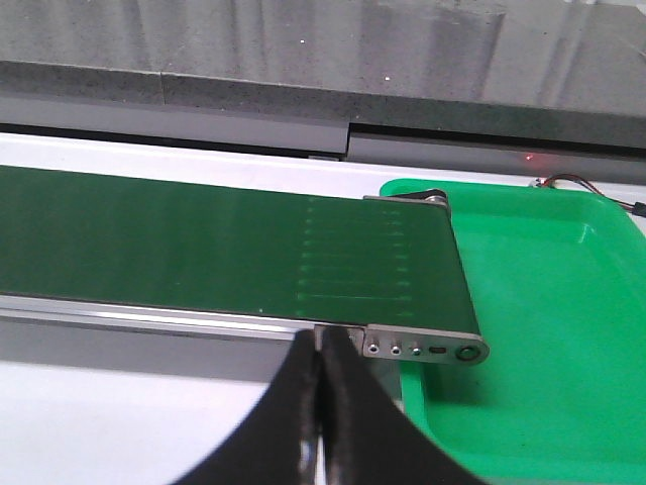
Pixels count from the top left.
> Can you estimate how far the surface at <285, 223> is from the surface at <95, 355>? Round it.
Around 17 centimeters
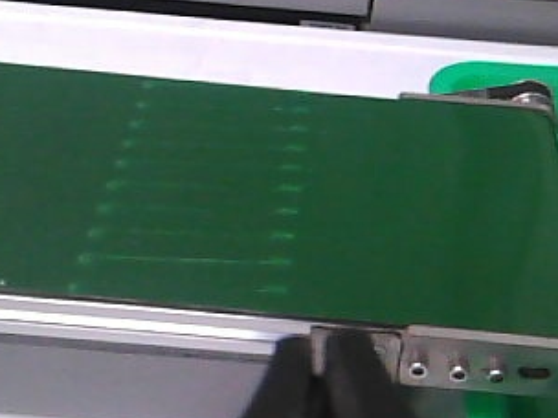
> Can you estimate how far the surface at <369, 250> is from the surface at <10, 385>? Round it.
Around 16 centimeters
